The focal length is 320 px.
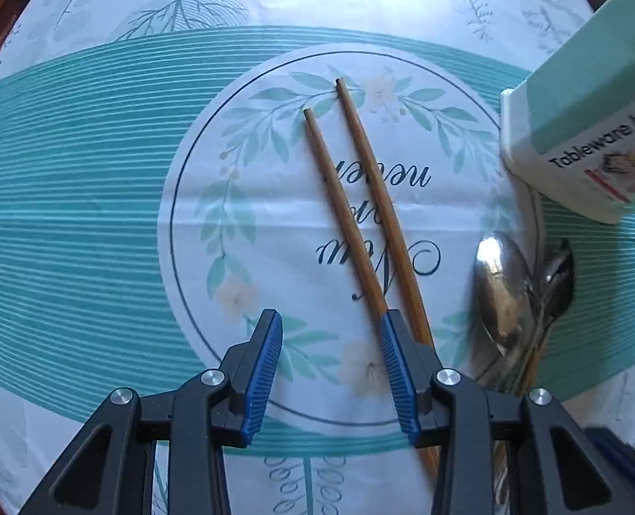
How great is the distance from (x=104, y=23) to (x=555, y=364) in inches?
13.69

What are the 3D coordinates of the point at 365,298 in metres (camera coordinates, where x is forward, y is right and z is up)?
(0.129, 0.020, -0.017)

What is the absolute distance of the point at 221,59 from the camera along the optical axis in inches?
5.18

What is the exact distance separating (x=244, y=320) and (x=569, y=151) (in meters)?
0.16

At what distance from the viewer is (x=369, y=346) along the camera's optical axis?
5.04 inches

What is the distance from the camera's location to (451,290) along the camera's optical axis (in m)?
0.13

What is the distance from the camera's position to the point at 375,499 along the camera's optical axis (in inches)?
4.81

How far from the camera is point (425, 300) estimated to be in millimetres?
132

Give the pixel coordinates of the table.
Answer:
(58, 227)

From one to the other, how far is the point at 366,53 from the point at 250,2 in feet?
0.25

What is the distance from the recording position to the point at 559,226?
0.467 ft

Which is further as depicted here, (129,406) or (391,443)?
(391,443)

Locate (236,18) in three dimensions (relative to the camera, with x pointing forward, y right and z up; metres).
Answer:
(0.134, -0.047, 0.130)

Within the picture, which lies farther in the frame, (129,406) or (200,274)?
(200,274)

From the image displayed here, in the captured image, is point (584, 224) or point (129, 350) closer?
point (129, 350)

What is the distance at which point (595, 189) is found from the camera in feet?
0.36

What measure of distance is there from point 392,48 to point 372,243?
4.28 inches

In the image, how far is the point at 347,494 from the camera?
0.398ft
